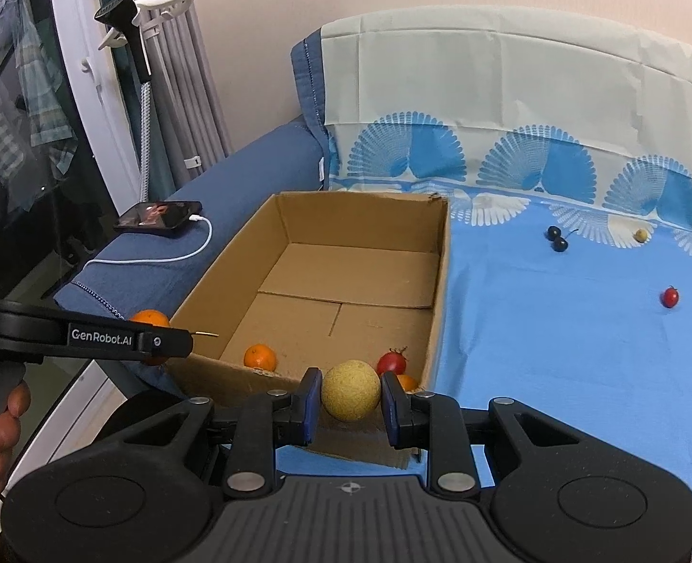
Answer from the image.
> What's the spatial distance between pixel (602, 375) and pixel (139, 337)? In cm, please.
My estimate is 49.1 centimetres.
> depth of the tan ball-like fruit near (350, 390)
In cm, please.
12.7 centimetres from the camera.
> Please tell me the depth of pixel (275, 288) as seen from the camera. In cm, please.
54.7 centimetres.
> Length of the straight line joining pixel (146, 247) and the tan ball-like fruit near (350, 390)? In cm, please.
~44.3 centimetres
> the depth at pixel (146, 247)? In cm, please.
Around 45.4 centimetres.
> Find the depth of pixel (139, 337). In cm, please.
Estimated at 14.6 centimetres.
